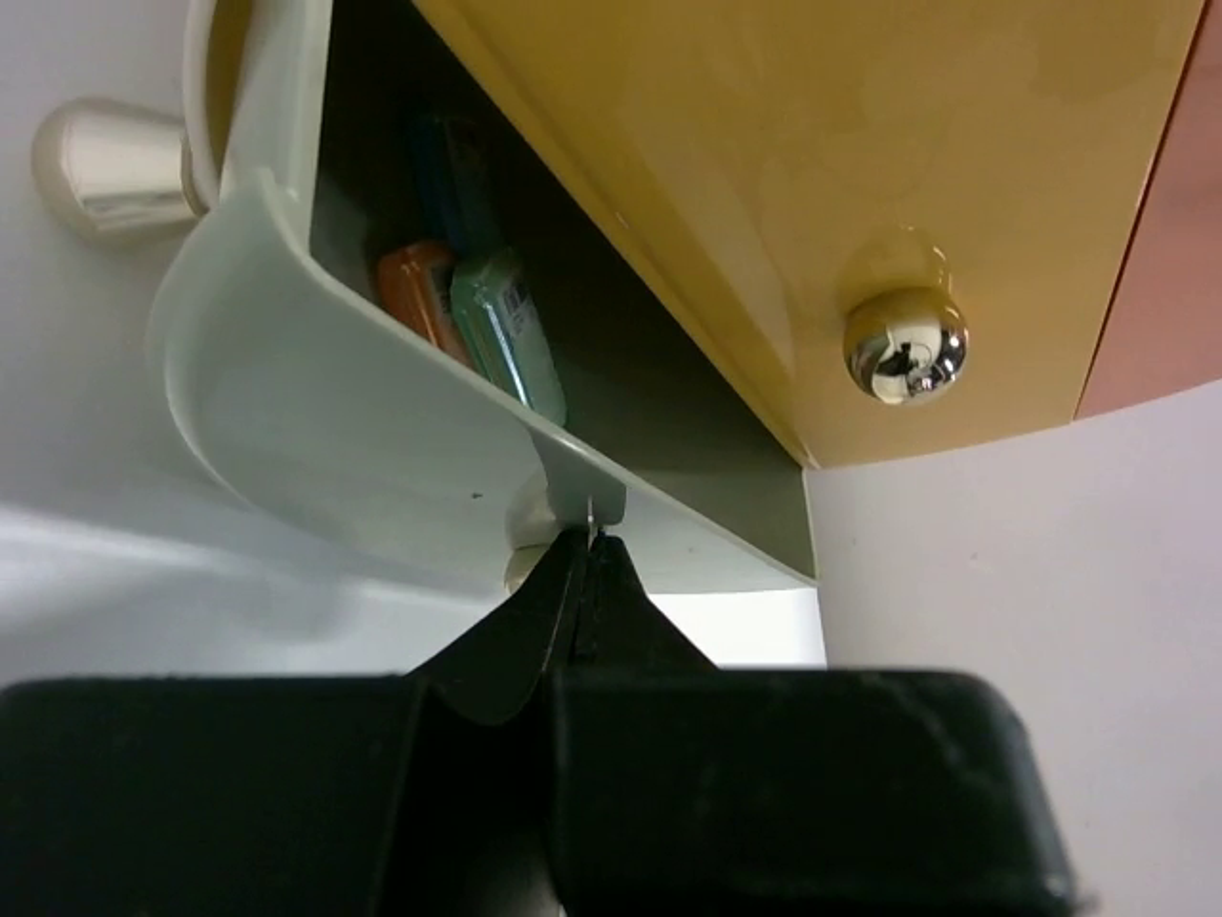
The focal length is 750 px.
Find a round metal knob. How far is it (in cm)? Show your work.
Pixel: (905, 335)
Edges: (844, 345), (967, 345)
Apparent span = 967 - 844 = 123 px
True span ≈ 2.1 cm
Distance = focal length × true span / apparent span = 750 × 2.1 / 123 = 12.8 cm
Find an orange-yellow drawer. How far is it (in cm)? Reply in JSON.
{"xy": [791, 161], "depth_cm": 10.5}
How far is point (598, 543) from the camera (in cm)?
13.7
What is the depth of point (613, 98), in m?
0.094
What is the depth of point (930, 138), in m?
0.103
